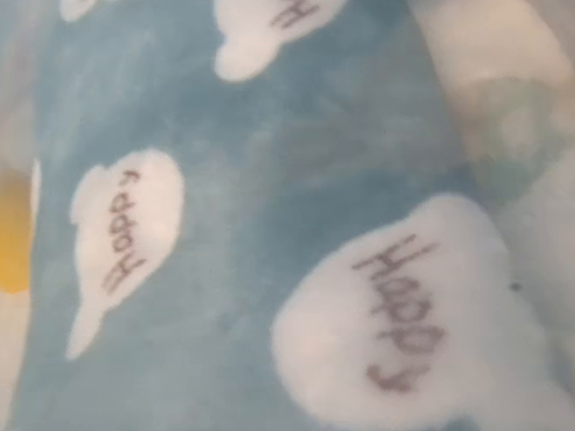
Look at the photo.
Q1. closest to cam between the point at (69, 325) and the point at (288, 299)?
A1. I'd say the point at (288, 299).

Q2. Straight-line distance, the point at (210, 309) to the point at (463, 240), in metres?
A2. 0.052 m or so.

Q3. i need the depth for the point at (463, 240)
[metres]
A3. The point at (463, 240) sits about 0.110 m away.

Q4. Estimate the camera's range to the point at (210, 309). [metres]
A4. Around 0.121 m.

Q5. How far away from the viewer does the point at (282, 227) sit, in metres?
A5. 0.121 m from the camera.

